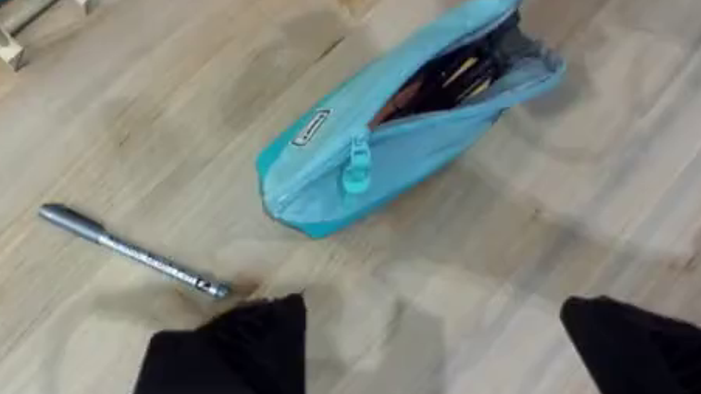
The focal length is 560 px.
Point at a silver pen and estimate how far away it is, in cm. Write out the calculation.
Location: (132, 250)
Edges: (41, 206), (229, 295)
Apparent size = sqrt((229 - 41)^2 + (295 - 206)^2) = 208 px
Real size ≈ 14.3 cm
Depth = focal length * real size / apparent size = 560 * 14.3 / 208 = 38.5 cm
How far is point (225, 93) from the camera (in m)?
0.430
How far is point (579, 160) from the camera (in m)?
0.466
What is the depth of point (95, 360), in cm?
39.2
